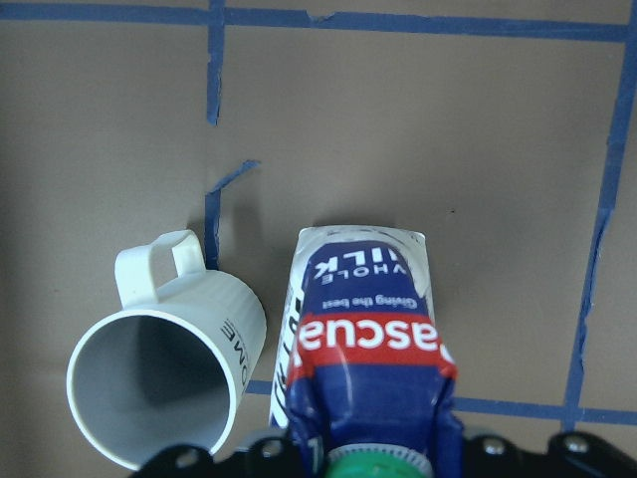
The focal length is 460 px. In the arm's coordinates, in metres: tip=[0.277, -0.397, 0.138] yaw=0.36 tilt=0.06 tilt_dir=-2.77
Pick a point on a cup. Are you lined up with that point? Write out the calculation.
Cup: pixel (163, 384)
Spot straight below the gripper: (354, 405)
Gap right in the picture ≈ -0.117 m
Gap up in the picture ≈ -0.043 m, ignoring height (the point only appears above the landing spot because of the viewpoint)
Picture right, in the arm's axes = (cos(yaw), sin(yaw)) = (cos(0.36), sin(0.36)) = (0.936, 0.352)
Picture up, in the arm's axes = (-sin(yaw), cos(yaw)) = (-0.352, 0.936)
Move = gap right * picture right + gap up * picture up = -0.117 * (0.936, 0.352) + (-0.043) * (-0.352, 0.936) = (-0.094, -0.081) m
New position = tip + move = (0.277, -0.397) + (-0.094, -0.081) = (0.183, -0.478) m
Distance to move = sqrt((-0.094)^2 + (-0.081)^2) = 0.124 m
Lined up (within 0.02 m)? 0.124 >= 0.02, so no
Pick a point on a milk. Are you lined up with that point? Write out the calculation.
Milk: pixel (364, 338)
Spot straight below the gripper: (354, 405)
Gap right in the picture ≈ 0.004 m
Gap up in the picture ≈ 0.027 m
Picture right, in the arm's axes = (cos(yaw), sin(yaw)) = (cos(0.36), sin(0.36)) = (0.936, 0.352)
Picture up, in the arm's axes = (-sin(yaw), cos(yaw)) = (-0.352, 0.936)
Move = gap right * picture right + gap up * picture up = 0.004 * (0.936, 0.352) + 0.027 * (-0.352, 0.936) = (-0.006, 0.027) m
New position = tip + move = (0.277, -0.397) + (-0.006, 0.027) = (0.271, -0.370) m
Distance to move = sqrt((-0.006)^2 + 0.027^2) = 0.028 m
Lined up (within 0.02 m)? 0.028 >= 0.02, so no
